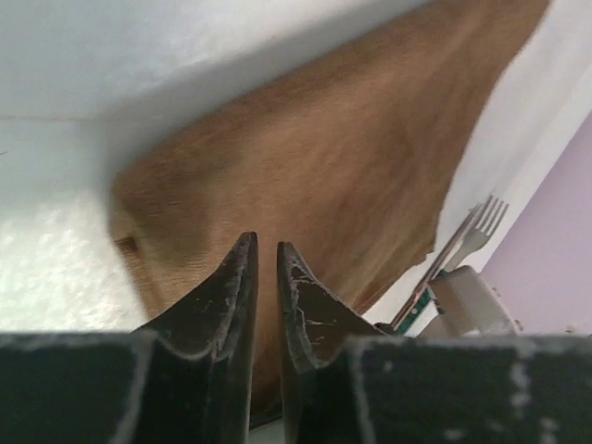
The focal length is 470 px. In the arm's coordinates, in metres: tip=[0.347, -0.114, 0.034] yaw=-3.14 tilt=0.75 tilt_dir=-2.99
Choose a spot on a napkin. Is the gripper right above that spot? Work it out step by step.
Napkin: pixel (330, 148)
Going straight down, the gripper lands at: (227, 217)
Offset right in the picture: about 0.053 m
Offset up in the picture: about 0.000 m
Picture right, in the arm's axes = (cos(yaw), sin(yaw)) = (cos(-3.14), sin(-3.14)) = (-1.000, -0.002)
Picture up, in the arm's axes = (-sin(yaw), cos(yaw)) = (0.002, -1.000)
Move = offset right * picture right + offset up * picture up = 0.053 * (-1.000, -0.002) + 0.000 * (0.002, -1.000) = (-0.053, 0.000) m
Target = tip + move = (0.347, -0.114) + (-0.053, 0.000) = (0.294, -0.114) m
Distance to move = sqrt((-0.053)^2 + 0.000^2) = 0.053 m
Lined up (within 0.02 m)? 0.053 >= 0.02, so no
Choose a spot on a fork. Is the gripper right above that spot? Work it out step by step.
Fork: pixel (474, 241)
Going straight down, the gripper lands at: (227, 217)
Offset right in the picture: about 0.340 m
Offset up in the picture: about -0.295 m
Picture right, in the arm's axes = (cos(yaw), sin(yaw)) = (cos(-3.14), sin(-3.14)) = (-1.000, -0.002)
Picture up, in the arm's axes = (-sin(yaw), cos(yaw)) = (0.002, -1.000)
Move = offset right * picture right + offset up * picture up = 0.340 * (-1.000, -0.002) + (-0.295) * (0.002, -1.000) = (-0.341, 0.294) m
Target = tip + move = (0.347, -0.114) + (-0.341, 0.294) = (0.006, 0.180) m
Distance to move = sqrt((-0.341)^2 + 0.294^2) = 0.450 m
Lined up (within 0.02 m)? 0.450 >= 0.02, so no
